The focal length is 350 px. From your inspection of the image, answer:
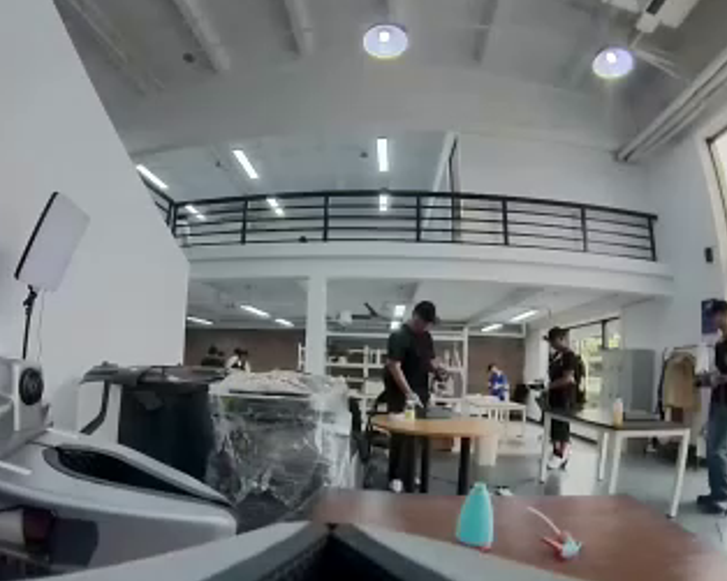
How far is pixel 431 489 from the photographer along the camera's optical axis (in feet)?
9.03

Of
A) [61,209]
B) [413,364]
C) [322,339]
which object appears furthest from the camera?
[322,339]

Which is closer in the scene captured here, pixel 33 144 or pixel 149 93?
pixel 33 144

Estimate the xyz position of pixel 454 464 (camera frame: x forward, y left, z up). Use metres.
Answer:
(3.609, -1.069, -1.935)

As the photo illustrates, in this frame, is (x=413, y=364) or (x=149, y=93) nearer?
(x=413, y=364)

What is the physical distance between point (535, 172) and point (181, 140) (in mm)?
5592

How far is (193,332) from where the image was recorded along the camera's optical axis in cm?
597.5

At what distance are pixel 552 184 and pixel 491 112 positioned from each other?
4.559ft

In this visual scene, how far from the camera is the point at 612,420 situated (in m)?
2.23

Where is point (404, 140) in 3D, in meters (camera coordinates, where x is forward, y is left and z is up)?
(6.002, -0.714, 2.621)

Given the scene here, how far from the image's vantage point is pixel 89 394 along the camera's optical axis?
4.469 feet

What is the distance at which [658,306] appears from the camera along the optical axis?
453.8cm

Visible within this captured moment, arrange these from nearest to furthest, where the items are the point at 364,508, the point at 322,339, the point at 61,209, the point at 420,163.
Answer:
1. the point at 364,508
2. the point at 61,209
3. the point at 322,339
4. the point at 420,163

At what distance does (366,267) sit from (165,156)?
458.3cm

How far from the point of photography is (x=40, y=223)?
3.464 ft

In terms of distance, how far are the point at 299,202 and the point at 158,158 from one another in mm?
3349

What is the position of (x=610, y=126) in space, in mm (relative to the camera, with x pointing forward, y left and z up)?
(4868, -3879, 2700)

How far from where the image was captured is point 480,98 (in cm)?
505.9

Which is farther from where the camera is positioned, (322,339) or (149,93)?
(149,93)

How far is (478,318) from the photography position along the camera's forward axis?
6.21 meters

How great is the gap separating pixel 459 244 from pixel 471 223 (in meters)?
0.56

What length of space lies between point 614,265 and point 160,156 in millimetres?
7675

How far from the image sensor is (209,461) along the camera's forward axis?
1.12 m
